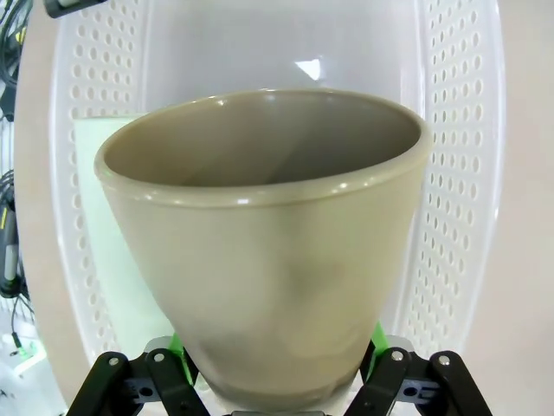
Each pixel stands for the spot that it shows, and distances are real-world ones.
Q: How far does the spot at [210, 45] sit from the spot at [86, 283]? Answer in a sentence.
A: The direct distance between the spot at [86, 283] and the spot at [210, 45] works out to 172 millimeters.
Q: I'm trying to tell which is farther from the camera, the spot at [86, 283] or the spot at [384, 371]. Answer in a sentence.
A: Measured from the camera, the farther of the spot at [86, 283] and the spot at [384, 371] is the spot at [86, 283].
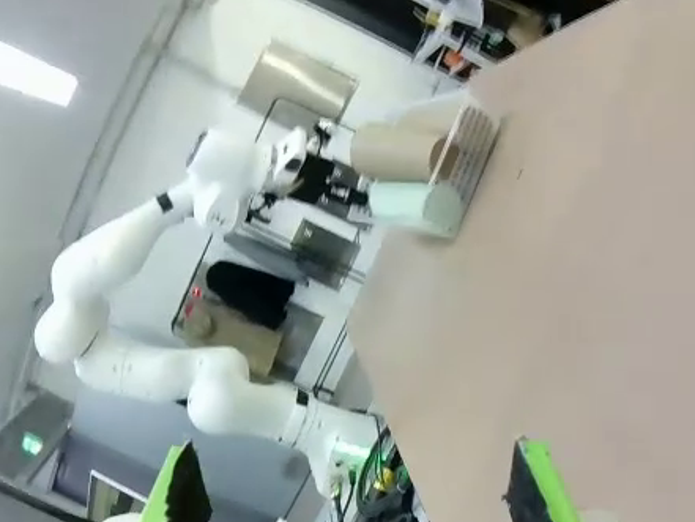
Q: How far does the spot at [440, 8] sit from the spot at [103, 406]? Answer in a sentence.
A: The direct distance between the spot at [103, 406] and the spot at [440, 8] works out to 3339 millimeters.
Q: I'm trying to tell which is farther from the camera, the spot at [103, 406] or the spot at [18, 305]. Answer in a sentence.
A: Measured from the camera, the farther of the spot at [103, 406] and the spot at [18, 305] is the spot at [103, 406].
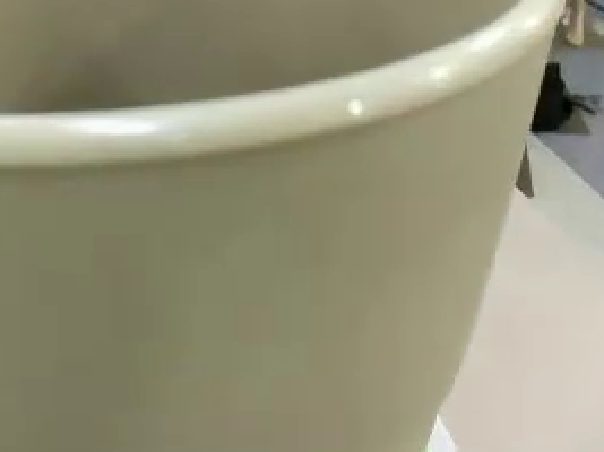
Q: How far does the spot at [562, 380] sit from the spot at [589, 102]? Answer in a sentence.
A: The direct distance between the spot at [589, 102] and the spot at [562, 380] works out to 2072 millimeters.
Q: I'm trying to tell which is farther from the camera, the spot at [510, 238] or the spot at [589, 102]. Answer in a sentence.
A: Measured from the camera, the farther of the spot at [510, 238] and the spot at [589, 102] is the spot at [589, 102].
